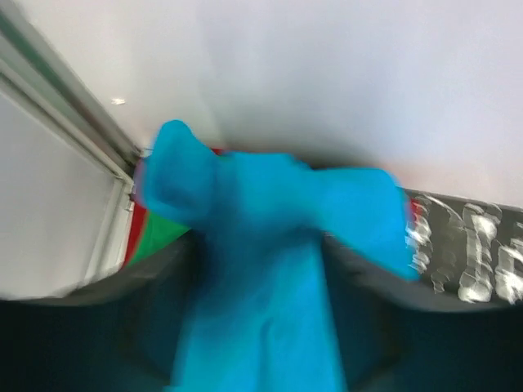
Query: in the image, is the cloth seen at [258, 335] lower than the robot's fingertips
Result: yes
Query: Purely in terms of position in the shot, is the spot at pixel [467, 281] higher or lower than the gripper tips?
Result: lower
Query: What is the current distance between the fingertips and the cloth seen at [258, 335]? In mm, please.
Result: 45
